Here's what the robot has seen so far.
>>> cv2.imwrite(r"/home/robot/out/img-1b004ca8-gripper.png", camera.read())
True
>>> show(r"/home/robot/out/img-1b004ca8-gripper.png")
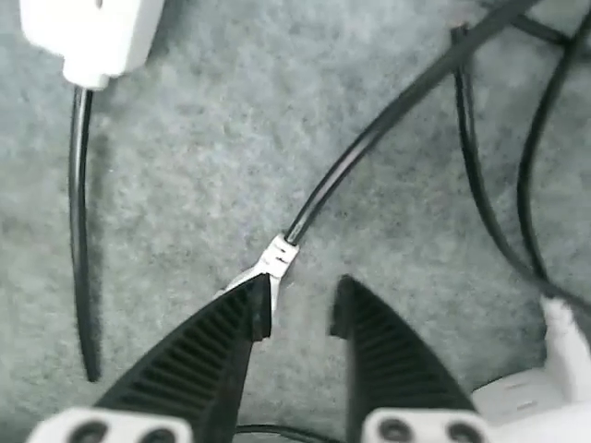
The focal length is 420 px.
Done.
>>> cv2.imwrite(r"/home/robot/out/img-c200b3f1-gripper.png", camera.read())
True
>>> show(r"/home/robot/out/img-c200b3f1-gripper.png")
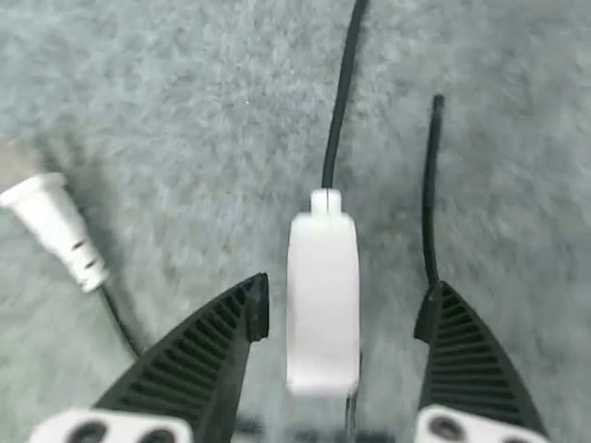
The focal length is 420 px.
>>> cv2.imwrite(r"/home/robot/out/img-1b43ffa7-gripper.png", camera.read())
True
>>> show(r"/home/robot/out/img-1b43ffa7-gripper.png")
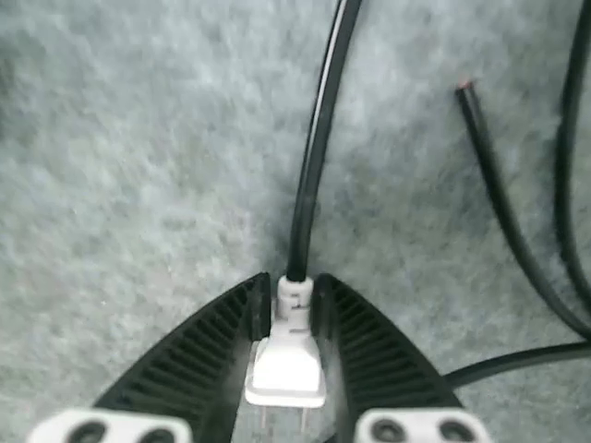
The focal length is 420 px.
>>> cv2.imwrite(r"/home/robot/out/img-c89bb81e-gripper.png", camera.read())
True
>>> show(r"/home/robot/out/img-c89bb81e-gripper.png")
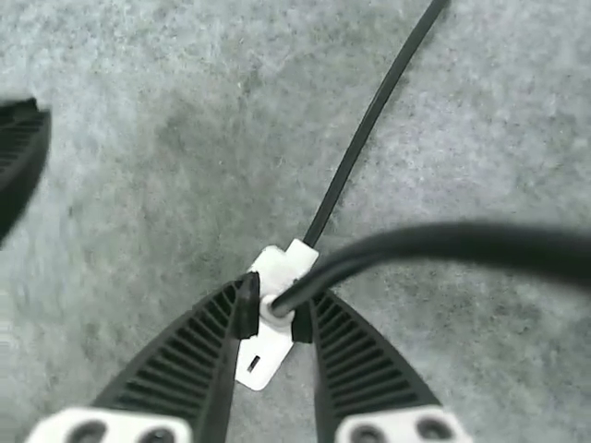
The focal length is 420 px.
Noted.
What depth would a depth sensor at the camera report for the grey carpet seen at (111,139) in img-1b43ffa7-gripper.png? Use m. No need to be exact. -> 0.11 meters
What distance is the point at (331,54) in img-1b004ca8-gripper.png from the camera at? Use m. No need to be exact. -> 0.13 meters
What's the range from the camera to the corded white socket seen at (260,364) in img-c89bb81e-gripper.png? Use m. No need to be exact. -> 0.17 meters
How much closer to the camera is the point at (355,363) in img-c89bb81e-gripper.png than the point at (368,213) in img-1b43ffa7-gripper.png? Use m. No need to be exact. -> 0.03 meters
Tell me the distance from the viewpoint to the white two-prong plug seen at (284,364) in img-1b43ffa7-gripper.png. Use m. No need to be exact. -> 0.12 meters
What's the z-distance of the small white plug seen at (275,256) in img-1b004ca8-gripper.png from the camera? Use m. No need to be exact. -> 0.16 meters
